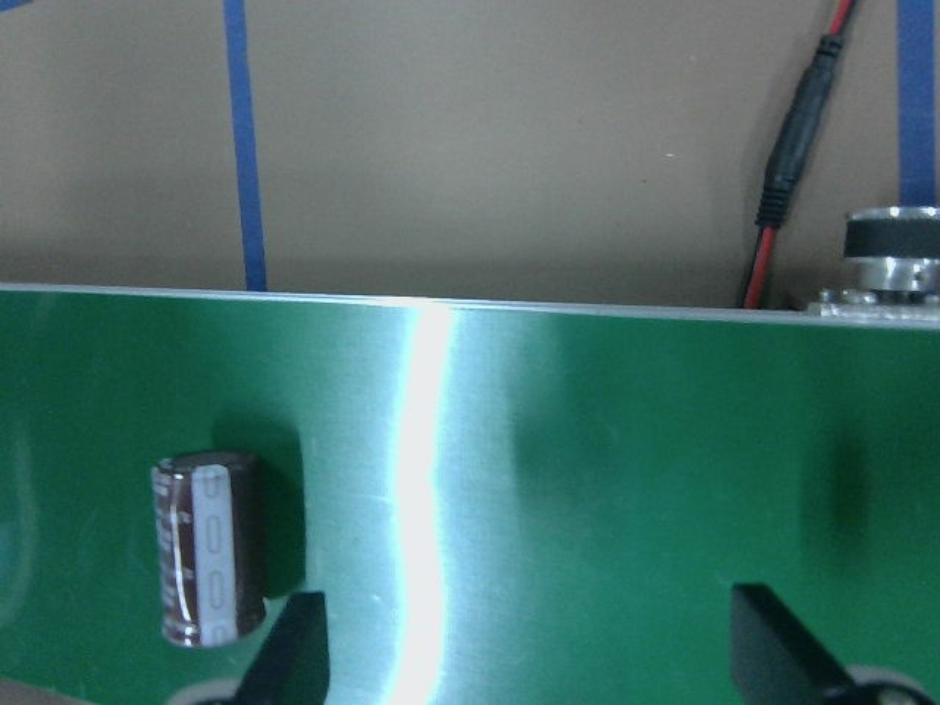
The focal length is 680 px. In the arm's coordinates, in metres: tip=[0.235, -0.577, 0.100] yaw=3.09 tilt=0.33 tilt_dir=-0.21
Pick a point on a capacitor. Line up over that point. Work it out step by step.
Capacitor: at (207, 492)
Where the gripper would land: (551, 562)
Offset right in the image: about -0.097 m
Offset up in the image: about 0.017 m
Image right, in the arm's axes = (cos(yaw), sin(yaw)) = (cos(3.09), sin(3.09)) = (-0.999, 0.052)
Image up, in the arm's axes = (-sin(yaw), cos(yaw)) = (-0.052, -0.999)
Move = offset right * image right + offset up * image up = -0.097 * (-0.999, 0.052) + 0.017 * (-0.052, -0.999) = (0.096, -0.022) m
Goal = tip + move = (0.235, -0.577) + (0.096, -0.022) = (0.331, -0.599) m
Length of the move = sqrt(0.096^2 + (-0.022)^2) = 0.098 m
Lined up before the move (within 0.02 m)? 0.098 >= 0.02, so no
